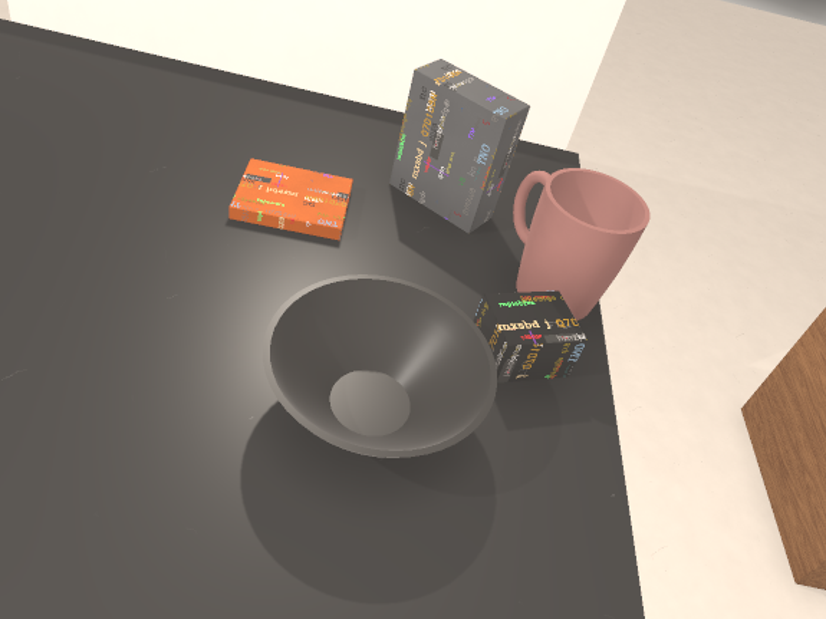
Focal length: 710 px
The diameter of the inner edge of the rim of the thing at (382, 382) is 0.140 m.
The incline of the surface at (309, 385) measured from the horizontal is 45°.
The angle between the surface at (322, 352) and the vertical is 45°.
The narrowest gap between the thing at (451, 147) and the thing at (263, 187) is 0.041 m.
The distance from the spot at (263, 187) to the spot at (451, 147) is 0.166 m.
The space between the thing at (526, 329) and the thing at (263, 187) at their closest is 0.138 m.
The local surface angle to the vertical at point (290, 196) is 90°.
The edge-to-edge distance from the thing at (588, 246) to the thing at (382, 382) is 0.095 m.
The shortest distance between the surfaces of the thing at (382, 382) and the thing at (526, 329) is 0.022 m.
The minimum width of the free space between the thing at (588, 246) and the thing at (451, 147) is 0.024 m.
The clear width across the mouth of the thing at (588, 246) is 0.074 m.
